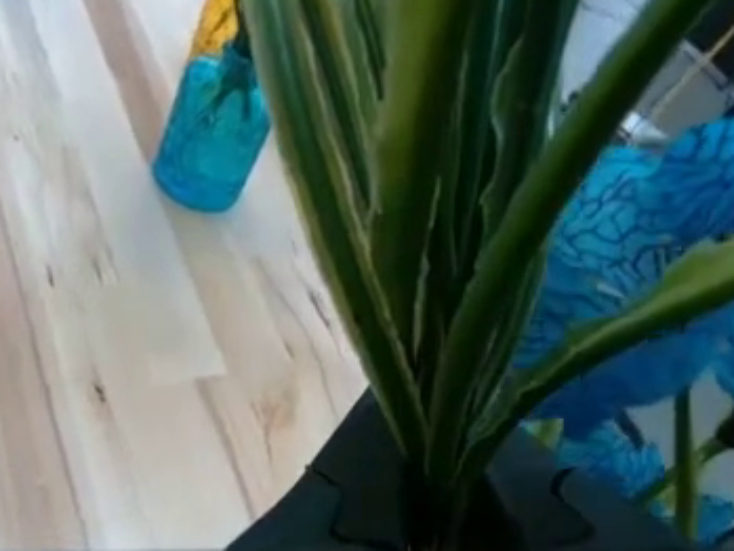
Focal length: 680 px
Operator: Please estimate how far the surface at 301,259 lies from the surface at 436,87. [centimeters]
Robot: 41 centimeters.
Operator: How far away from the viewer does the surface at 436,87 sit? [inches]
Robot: 3 inches.
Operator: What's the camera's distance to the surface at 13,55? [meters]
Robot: 0.48 meters.
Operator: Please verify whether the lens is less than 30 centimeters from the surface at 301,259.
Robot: No.
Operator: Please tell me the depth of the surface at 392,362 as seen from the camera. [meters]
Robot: 0.08 meters.
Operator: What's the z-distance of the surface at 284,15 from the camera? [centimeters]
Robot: 8 centimeters.
